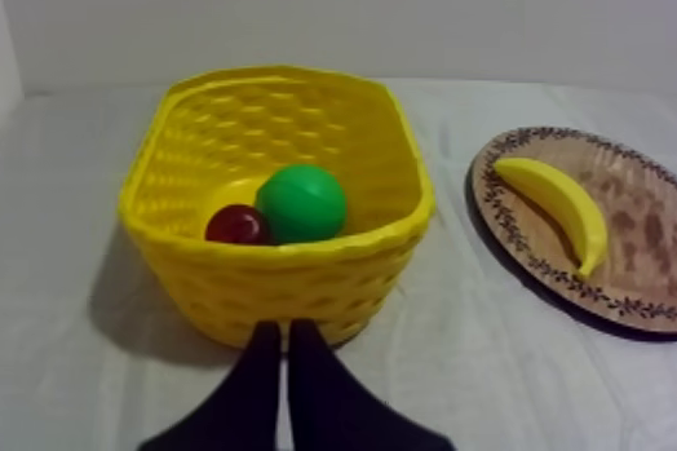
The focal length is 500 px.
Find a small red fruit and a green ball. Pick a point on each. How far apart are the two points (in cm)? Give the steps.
Small red fruit: pixel (238, 226), depth ≈ 35.0 cm
Green ball: pixel (300, 202), depth ≈ 36.8 cm
Difference in the image plane ≈ 4.8 cm
Depth difference = 36.8 − 35.0 = 1.8 cm
Total distance = √(difference in the image plane² + depth difference²) = √(4.8² + 1.8²) = 5.1 cm
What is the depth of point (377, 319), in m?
0.349
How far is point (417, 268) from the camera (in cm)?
38.7
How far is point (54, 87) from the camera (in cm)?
68.4
